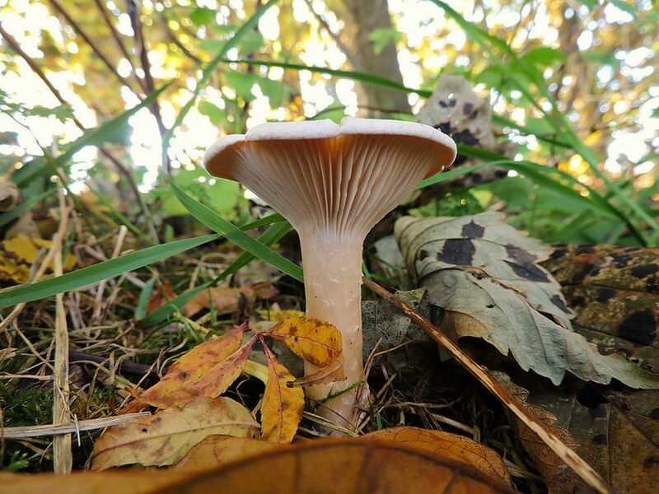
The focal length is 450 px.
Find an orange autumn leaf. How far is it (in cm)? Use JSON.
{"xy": [170, 433], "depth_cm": 9.1}
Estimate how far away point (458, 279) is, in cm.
13.3
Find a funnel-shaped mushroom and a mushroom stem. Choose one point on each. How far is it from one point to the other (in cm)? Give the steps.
Funnel-shaped mushroom: pixel (333, 207), depth ≈ 11.7 cm
Mushroom stem: pixel (336, 309), depth ≈ 12.0 cm
Difference in the image plane ≈ 2.7 cm
Depth difference = 12.0 - 11.7 = 0.3 cm
Distance = √(difference in the image plane² + depth difference²) = √(2.7² + 0.3²) = 2.7 cm
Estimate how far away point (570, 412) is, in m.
0.105
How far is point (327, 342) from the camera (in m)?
0.110
